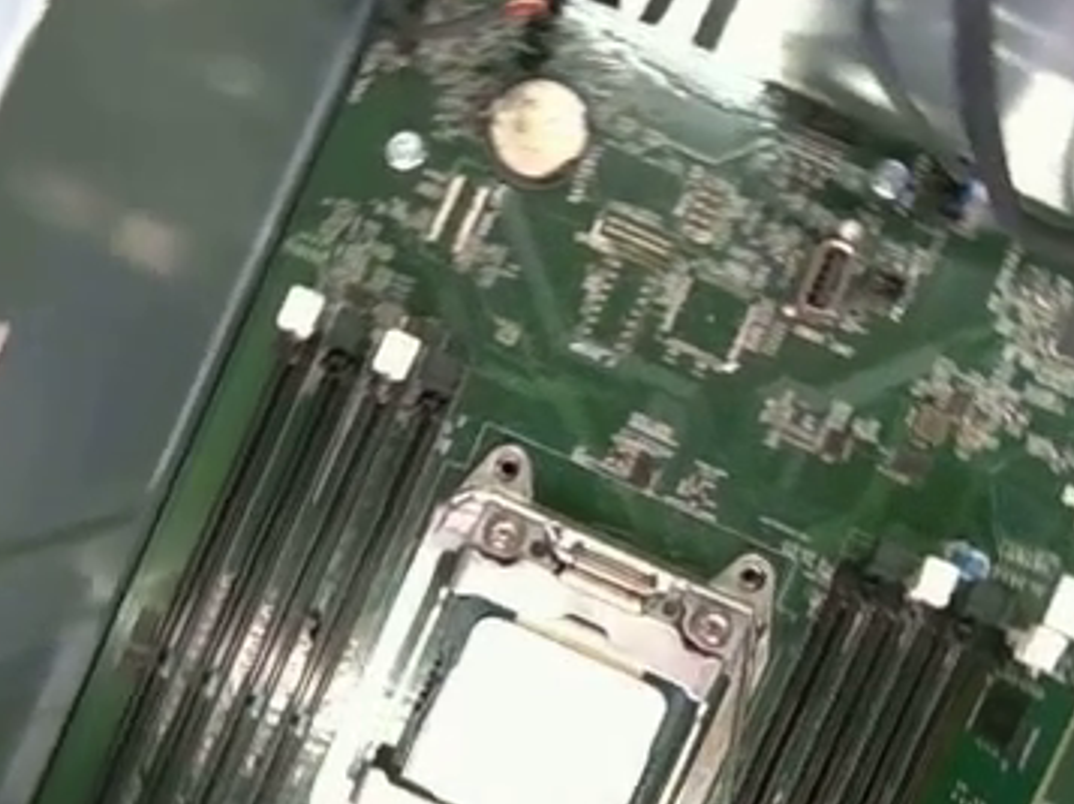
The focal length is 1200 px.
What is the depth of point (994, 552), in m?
0.249
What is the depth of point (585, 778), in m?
0.242
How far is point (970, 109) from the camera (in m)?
0.206
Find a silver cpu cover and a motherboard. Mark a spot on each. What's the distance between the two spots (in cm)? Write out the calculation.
Silver cpu cover: pixel (555, 673), depth: about 24.2 cm
Motherboard: pixel (991, 609), depth: about 23.2 cm
Offset across the image: about 8.6 cm
Depth offset = 24.2 - 23.2 = 1.0 cm
Distance = sqrt(offset across the image^2 + depth offset^2) = sqrt(8.6^2 + 1.0^2) = 8.7 cm
